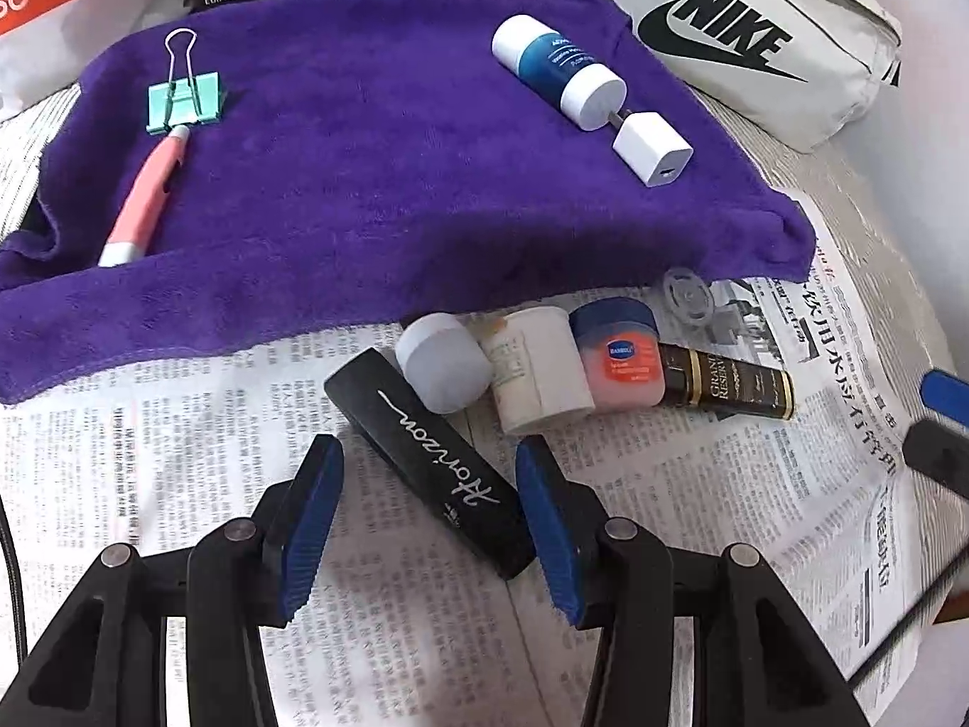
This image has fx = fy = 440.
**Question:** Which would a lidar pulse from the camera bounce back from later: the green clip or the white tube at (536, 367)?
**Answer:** The green clip.

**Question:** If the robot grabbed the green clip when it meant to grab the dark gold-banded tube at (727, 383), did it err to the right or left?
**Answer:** Left.

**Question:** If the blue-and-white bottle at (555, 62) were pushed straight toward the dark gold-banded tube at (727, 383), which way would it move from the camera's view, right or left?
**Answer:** Right.

